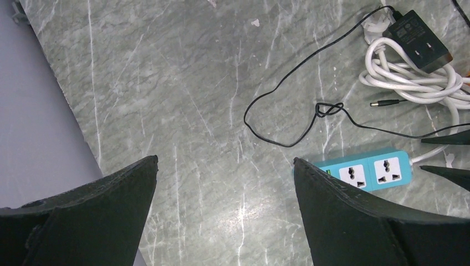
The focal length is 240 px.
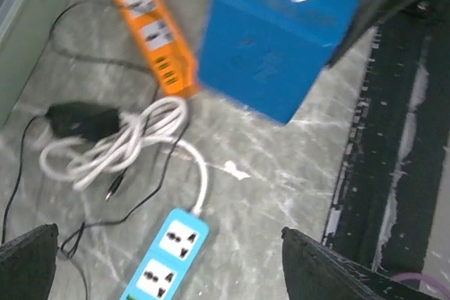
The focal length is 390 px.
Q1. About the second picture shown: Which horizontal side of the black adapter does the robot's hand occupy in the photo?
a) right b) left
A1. a) right

